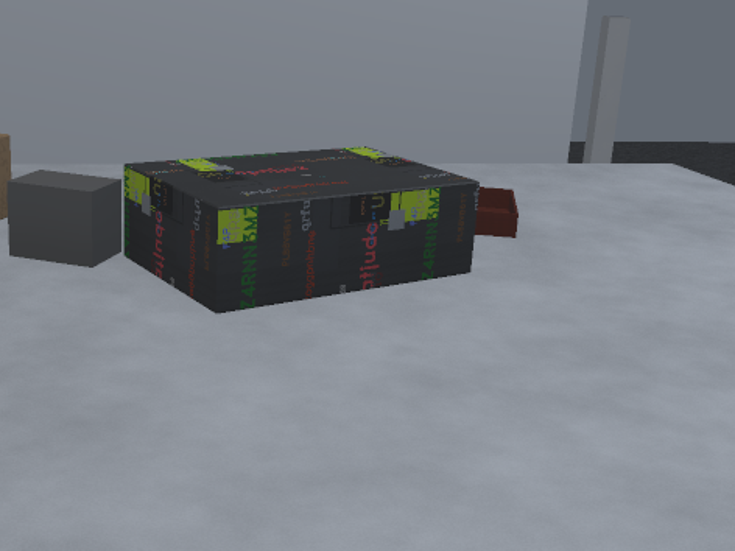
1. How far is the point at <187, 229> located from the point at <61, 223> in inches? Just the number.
3.6
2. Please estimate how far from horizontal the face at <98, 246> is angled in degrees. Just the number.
90
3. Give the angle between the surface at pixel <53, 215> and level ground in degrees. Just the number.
90
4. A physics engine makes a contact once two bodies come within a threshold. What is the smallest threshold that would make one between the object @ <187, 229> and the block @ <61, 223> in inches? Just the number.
0.2
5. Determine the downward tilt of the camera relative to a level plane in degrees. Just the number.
17
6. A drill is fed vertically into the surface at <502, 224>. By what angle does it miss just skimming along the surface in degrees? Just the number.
0
